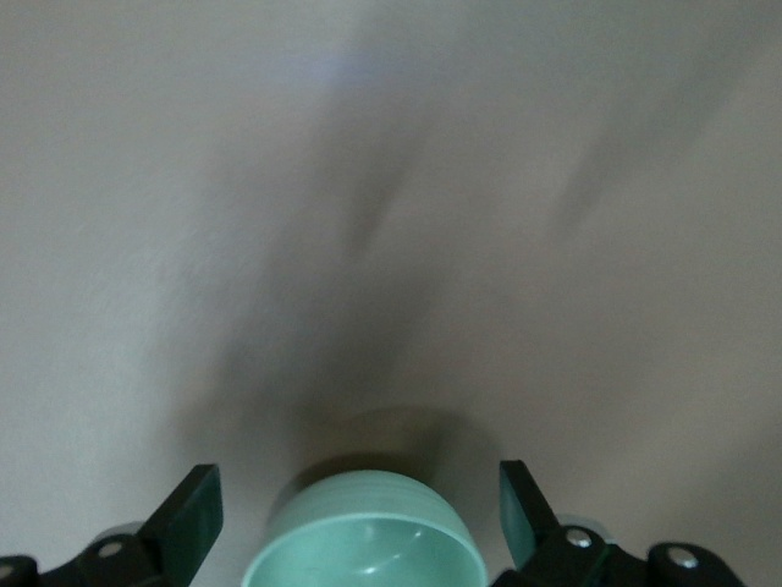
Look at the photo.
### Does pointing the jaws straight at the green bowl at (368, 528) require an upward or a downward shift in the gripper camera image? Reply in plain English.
Move down in the image.

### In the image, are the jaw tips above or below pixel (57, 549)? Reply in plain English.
The jaw tips appear above pixel (57, 549) in the image.

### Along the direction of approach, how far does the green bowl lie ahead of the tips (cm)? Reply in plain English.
Approx. 10.8 centimeters.

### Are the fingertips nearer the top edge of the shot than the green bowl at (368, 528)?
Yes.

